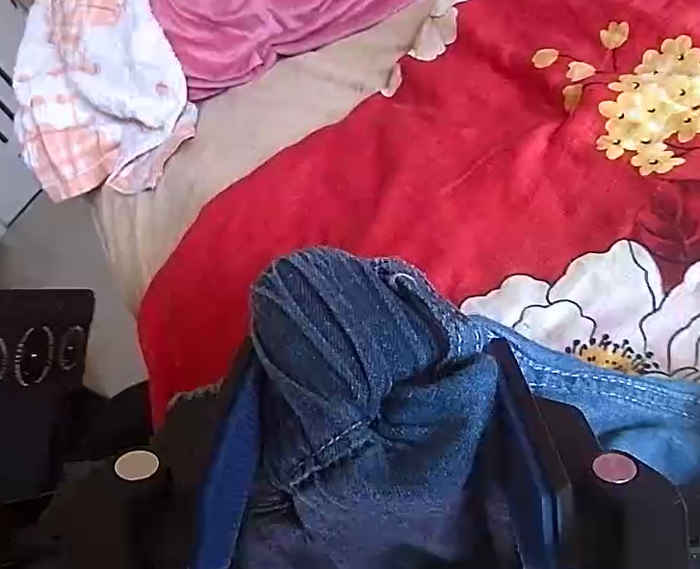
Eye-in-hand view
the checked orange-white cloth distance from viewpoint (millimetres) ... 569
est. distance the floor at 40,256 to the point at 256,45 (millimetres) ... 1870
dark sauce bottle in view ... no
